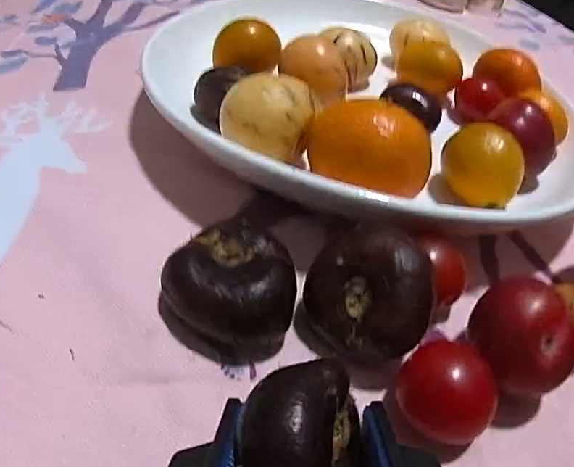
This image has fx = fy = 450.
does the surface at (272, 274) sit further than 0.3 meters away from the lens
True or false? false
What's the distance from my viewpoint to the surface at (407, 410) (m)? Its depth is about 0.111 meters.
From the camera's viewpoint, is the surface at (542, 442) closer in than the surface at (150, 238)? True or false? true
